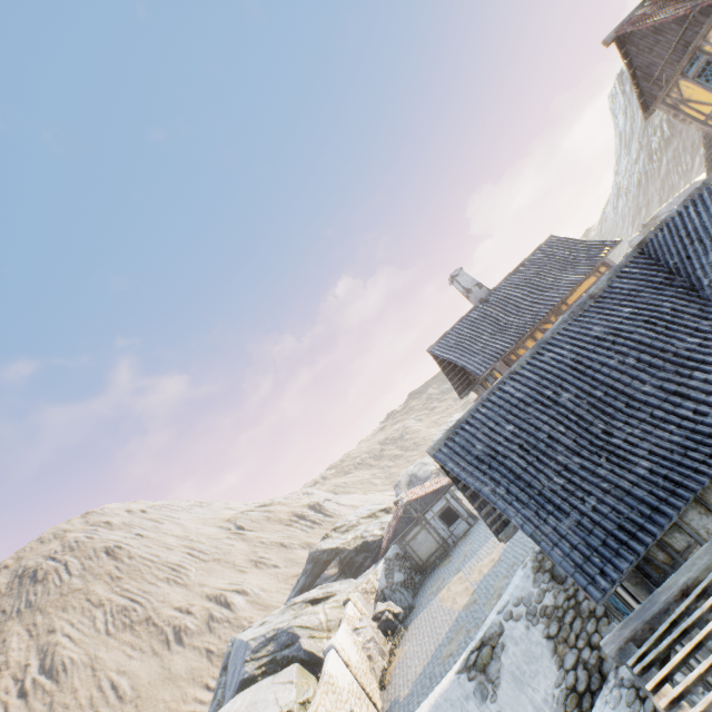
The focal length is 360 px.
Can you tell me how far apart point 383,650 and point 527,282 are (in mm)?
21259

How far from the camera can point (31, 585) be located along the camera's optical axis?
60094 mm

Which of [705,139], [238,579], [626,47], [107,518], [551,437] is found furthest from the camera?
[107,518]

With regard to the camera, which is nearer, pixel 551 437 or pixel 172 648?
pixel 551 437

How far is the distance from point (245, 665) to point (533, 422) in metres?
24.1

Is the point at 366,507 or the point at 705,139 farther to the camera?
the point at 366,507

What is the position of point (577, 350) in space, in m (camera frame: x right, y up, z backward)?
(5.05, 0.11, -8.10)

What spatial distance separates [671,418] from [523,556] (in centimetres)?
1335

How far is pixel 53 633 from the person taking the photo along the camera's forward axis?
49.0 m

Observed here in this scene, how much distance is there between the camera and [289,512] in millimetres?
71875

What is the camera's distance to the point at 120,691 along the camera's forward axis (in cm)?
3912

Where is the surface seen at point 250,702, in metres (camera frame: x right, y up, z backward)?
(-4.98, -16.41, -16.86)

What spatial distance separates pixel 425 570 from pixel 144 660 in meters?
40.4

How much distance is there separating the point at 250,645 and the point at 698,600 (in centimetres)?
2574

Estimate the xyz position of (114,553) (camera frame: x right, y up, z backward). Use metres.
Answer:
(-43.05, -35.14, -63.34)

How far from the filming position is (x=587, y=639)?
307 inches

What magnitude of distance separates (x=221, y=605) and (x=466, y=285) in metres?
52.6

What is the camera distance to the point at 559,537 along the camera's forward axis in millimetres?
5816

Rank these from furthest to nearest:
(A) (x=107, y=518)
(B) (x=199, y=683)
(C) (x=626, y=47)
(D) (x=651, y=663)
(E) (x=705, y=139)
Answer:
(A) (x=107, y=518)
(B) (x=199, y=683)
(E) (x=705, y=139)
(C) (x=626, y=47)
(D) (x=651, y=663)

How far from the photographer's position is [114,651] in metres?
44.6

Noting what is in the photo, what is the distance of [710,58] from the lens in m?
12.9

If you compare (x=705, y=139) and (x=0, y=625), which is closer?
(x=705, y=139)

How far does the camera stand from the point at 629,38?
14.5 metres
